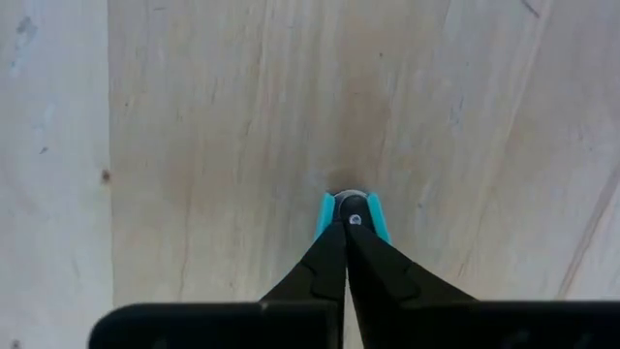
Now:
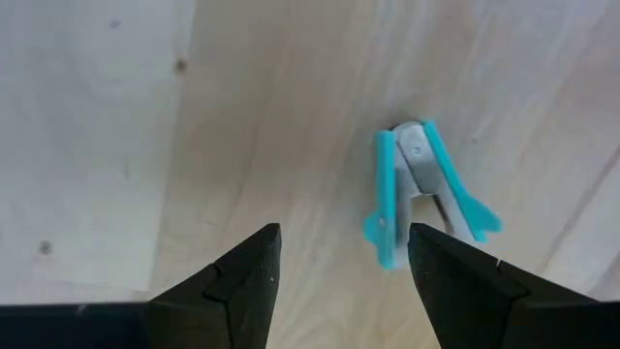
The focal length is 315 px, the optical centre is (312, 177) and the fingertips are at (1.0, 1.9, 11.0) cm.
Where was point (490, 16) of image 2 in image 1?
[401, 94]
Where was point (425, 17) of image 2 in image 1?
[332, 99]
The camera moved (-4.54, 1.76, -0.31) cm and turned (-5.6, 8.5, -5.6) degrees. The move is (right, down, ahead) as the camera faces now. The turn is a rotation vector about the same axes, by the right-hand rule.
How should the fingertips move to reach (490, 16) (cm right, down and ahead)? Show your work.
Match in image 1: (401, 94)
Lens distortion: small
Corrected for the turn = (401, 94) rotated by (5.6, -8.5, 5.6) degrees = (363, 70)
Disparity in x = 363 - 490 = -127 px
Pixels from centre = 363 - 312 = 51 px
Depth = (focal length × move right - pixels from centre × move ahead) / disparity = (315 × (-4.54) - 51 × (-0.31)) / (-127) = (-1430.1 - (-15.81)) / (-127) = -1414.29 / (-127) = 11.1 cm
Right of the camera = (x - centre x) × depth / focal length = (490 - 312) × 11.1 / 315 = 6.3 cm
Down from the camera = (y - centre y) × depth / focal length = (16 - 177) × 11.1 / 315 = -5.7 cm
From the fingertips = (right, down, depth) - fingertips = (6.3, -5.7, 11.1) - (1.0, 1.9, 11.0) = (5.3, -7.6, 0.1) cm
Between the fingers? no
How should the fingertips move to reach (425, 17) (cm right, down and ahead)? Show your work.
Match in image 1: (332, 99)
Lens distortion: small
Corrected for the turn = (332, 99) rotated by (5.6, -8.5, 5.6) degrees = (294, 66)
Disparity in x = 294 - 425 = -131 px
Pixels from centre = 294 - 312 = -18 px
Depth = (focal length × move right - pixels from centre × move ahead) / disparity = (315 × (-4.54) - (-18) × (-0.31)) / (-131) = (-1430.1 - 5.58) / (-131) = -1435.68 / (-131) = 11.0 cm
Right of the camera = (x - centre x) × depth / focal length = (425 - 312) × 11.0 / 315 = 3.9 cm
Down from the camera = (y - centre y) × depth / focal length = (17 - 177) × 11.0 / 315 = -5.6 cm
From the fingertips = (right, down, depth) - fingertips = (3.9, -5.6, 11.0) - (1.0, 1.9, 11.0) = (2.9, -7.5, 0.0) cm
Between the fingers? no
